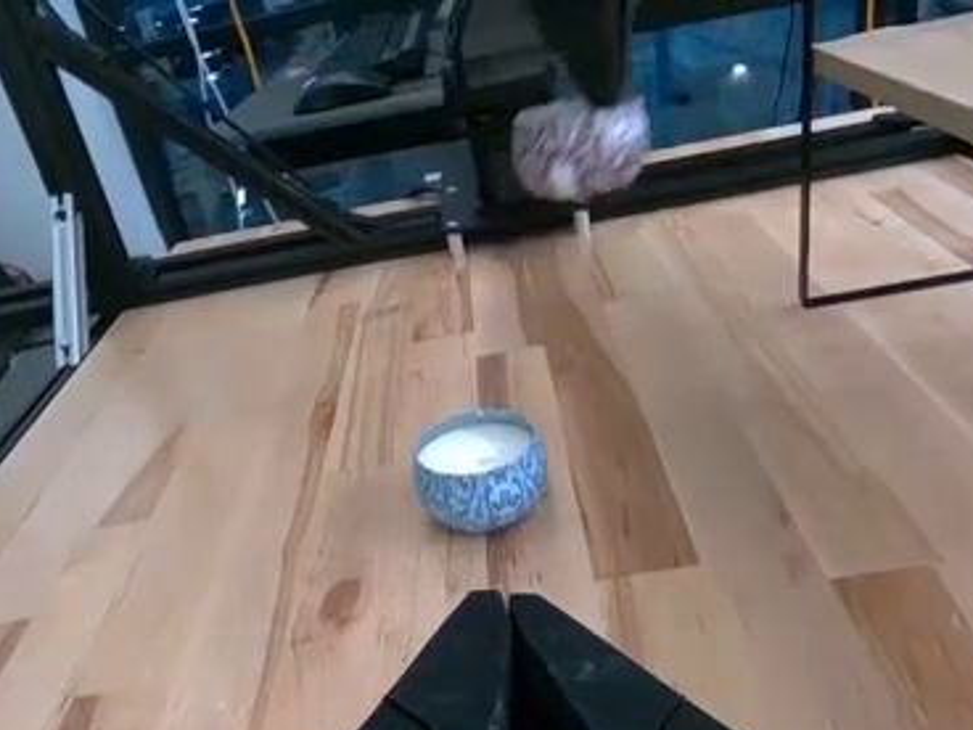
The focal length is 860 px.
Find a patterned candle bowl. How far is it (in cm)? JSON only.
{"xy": [482, 458], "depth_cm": 40.2}
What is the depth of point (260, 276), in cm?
76.1
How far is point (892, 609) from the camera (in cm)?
31.2
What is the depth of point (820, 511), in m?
0.366
